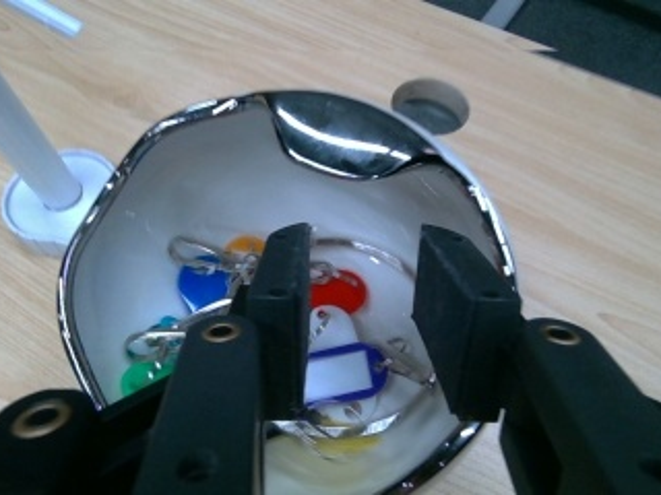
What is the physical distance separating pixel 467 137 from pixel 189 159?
18.3 cm

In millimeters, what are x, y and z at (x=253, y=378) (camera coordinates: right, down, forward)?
(-11, 18, 62)

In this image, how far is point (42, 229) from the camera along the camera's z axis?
22.0 centimetres

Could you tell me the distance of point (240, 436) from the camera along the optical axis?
0.05 m

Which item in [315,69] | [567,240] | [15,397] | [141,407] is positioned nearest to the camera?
[141,407]

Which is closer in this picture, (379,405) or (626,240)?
(379,405)

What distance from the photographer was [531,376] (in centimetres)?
6.7

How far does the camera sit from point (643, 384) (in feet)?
0.68

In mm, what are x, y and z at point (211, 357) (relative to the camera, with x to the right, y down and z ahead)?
(-18, 16, 66)

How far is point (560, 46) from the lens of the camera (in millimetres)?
1270

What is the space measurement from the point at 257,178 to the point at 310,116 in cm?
6.2

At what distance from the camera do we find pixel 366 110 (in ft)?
0.40

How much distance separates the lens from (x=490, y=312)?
0.07 m

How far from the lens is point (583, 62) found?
4.080 feet

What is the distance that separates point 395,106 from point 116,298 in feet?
0.70

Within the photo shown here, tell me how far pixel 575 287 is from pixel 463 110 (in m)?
0.13

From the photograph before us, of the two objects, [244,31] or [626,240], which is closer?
[626,240]

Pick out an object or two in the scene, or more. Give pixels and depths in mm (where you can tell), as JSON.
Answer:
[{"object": "blue tag", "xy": [199, 287], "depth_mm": 182}, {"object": "blue-framed white tag", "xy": [345, 374], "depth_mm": 173}, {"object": "green tag", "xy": [139, 376]}, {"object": "red tag", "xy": [341, 298], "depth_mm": 191}, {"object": "bowl", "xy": [79, 279], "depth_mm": 133}]
